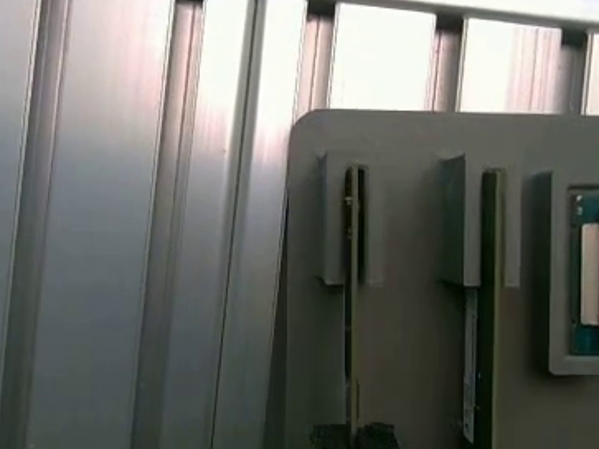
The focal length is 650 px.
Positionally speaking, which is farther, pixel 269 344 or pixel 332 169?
pixel 269 344

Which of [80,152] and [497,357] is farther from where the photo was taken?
[80,152]

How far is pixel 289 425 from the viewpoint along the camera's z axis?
19.1 cm

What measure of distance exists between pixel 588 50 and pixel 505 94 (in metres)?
0.03

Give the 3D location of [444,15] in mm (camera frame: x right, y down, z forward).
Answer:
(45, -65, 201)

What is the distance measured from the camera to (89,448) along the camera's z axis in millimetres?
193

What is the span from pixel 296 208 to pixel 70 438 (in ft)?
0.31

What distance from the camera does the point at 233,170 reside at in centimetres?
19.7

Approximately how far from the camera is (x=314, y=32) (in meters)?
0.20

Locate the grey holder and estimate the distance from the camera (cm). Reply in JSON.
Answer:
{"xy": [413, 362], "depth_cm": 19.2}

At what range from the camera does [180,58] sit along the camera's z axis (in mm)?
198

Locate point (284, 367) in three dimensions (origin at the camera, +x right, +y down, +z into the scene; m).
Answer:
(-0.004, 0.043, 0.195)

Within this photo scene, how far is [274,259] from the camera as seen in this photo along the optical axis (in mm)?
196

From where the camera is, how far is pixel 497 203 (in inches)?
6.59

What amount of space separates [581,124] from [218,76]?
0.363ft

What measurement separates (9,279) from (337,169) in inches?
4.08

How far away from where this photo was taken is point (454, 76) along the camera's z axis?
201 millimetres

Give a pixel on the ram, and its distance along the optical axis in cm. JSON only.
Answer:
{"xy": [350, 296], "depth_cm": 17.0}
